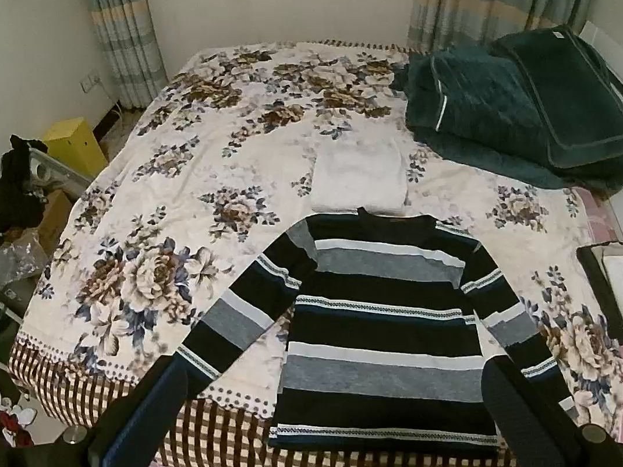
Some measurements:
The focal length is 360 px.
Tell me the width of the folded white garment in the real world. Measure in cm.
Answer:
Roughly 25.7 cm
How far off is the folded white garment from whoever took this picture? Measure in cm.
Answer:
Roughly 97.6 cm
